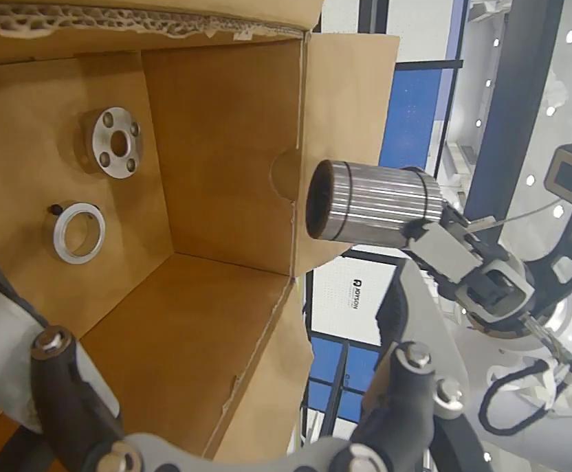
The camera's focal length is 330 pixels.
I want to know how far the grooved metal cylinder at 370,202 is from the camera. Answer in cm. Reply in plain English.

The estimated depth of the grooved metal cylinder at 370,202 from the camera is 20.6 cm.

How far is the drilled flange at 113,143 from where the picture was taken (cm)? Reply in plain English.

Measured from the camera, the drilled flange at 113,143 is 25.5 cm away.

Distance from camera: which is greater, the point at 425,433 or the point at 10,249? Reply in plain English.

Comparing the point at 425,433 with the point at 10,249, the object at greater depth is the point at 10,249.

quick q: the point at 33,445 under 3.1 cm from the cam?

no

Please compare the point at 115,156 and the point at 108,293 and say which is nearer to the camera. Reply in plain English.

Of the point at 115,156 and the point at 108,293, the one in front from the camera's view is the point at 115,156.

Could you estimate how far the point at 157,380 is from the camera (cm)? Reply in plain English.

Relative to the camera, the point at 157,380 sits at a depth of 23.2 cm.

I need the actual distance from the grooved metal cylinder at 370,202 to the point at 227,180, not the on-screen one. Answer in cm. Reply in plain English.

The distance separating the grooved metal cylinder at 370,202 and the point at 227,180 is roughly 16.5 cm.

